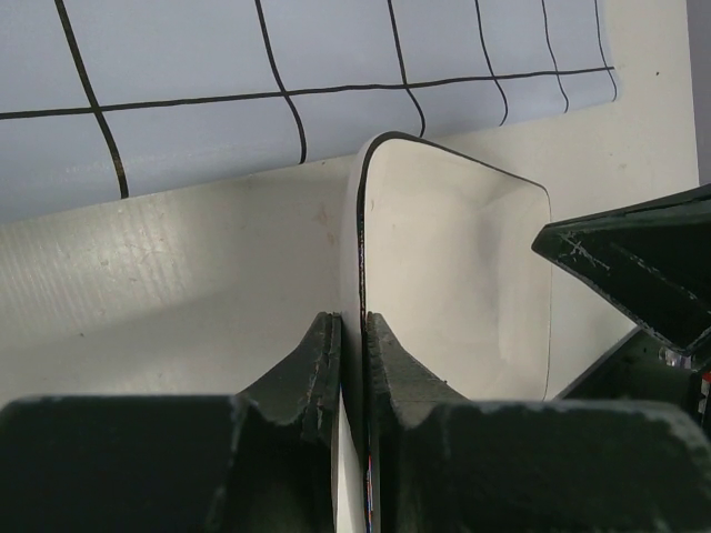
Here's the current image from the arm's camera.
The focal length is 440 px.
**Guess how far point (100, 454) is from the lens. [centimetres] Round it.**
approximately 3 centimetres

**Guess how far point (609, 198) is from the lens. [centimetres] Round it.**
approximately 41 centimetres

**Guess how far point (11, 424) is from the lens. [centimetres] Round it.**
approximately 3 centimetres

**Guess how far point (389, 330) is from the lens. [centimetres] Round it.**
approximately 12 centimetres

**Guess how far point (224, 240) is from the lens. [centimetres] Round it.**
approximately 20 centimetres

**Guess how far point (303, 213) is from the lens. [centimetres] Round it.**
approximately 23 centimetres

